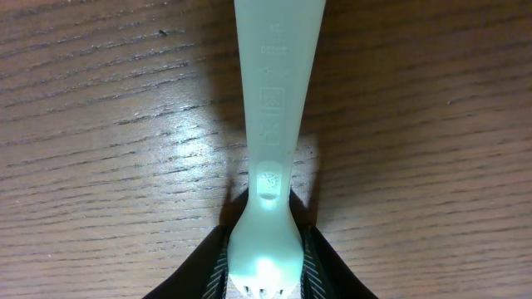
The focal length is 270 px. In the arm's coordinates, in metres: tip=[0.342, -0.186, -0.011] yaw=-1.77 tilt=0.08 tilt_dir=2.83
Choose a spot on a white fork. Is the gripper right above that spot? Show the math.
White fork: pixel (278, 23)
Spot straight below the gripper: (263, 247)
Error right in the image ≈ 0.003 m
Error up in the image ≈ 0.072 m
Image right, in the arm's axes = (cos(yaw), sin(yaw)) = (cos(-1.77), sin(-1.77)) = (-0.198, -0.980)
Image up, in the arm's axes = (-sin(yaw), cos(yaw)) = (0.980, -0.198)
Move = error right × image right + error up × image up = 0.003 × (-0.198, -0.980) + 0.072 × (0.980, -0.198) = (0.070, -0.017) m
New position = tip + move = (0.342, -0.186) + (0.070, -0.017) = (0.412, -0.203) m
Length of the move = √(0.070² + (-0.017)²) = 0.072 m
Lined up (within 0.02 m)? 0.072 ≥ 0.02, so no
